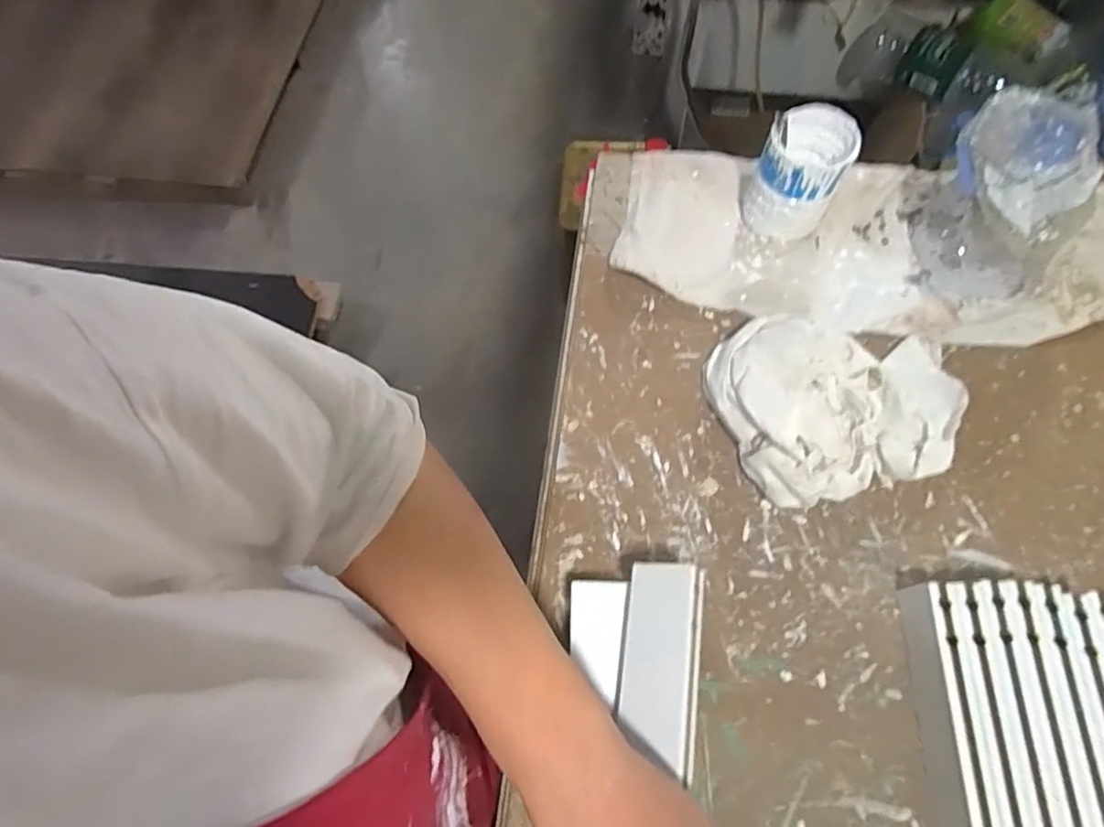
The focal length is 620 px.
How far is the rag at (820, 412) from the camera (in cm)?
44.2
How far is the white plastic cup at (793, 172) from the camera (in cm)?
49.5
